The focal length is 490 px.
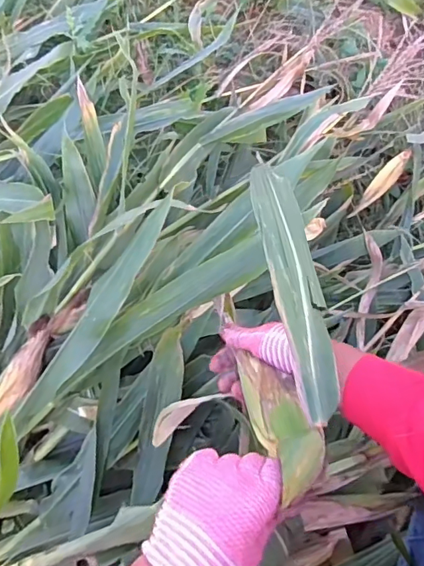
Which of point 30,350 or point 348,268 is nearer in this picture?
point 30,350

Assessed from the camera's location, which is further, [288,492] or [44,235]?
[44,235]

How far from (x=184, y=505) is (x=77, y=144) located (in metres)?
0.67

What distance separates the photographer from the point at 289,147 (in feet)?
2.71

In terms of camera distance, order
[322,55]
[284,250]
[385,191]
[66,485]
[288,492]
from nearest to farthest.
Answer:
[288,492]
[284,250]
[66,485]
[385,191]
[322,55]

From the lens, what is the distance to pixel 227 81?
1042 mm

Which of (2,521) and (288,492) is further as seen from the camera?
(2,521)

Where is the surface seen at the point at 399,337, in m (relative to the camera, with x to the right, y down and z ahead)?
(0.287, 0.079, 0.754)

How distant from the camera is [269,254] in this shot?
0.52 meters

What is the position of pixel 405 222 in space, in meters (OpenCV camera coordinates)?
(0.364, -0.116, 0.900)

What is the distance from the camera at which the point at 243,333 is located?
58.8cm

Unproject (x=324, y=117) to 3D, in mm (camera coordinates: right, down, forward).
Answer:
(197, -289, 819)

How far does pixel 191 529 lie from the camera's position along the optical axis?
43.0cm

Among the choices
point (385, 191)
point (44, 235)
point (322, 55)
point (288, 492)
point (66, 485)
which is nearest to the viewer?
point (288, 492)

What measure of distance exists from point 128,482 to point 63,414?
143 millimetres

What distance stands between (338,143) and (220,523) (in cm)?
87.1

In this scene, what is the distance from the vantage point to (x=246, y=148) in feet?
3.36

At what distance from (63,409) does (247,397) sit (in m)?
0.38

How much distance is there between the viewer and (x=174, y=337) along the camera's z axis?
30.66 inches

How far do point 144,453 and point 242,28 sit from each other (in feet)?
3.48

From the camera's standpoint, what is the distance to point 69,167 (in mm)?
867

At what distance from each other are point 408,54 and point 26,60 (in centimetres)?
92.8

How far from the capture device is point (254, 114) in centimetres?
88.6
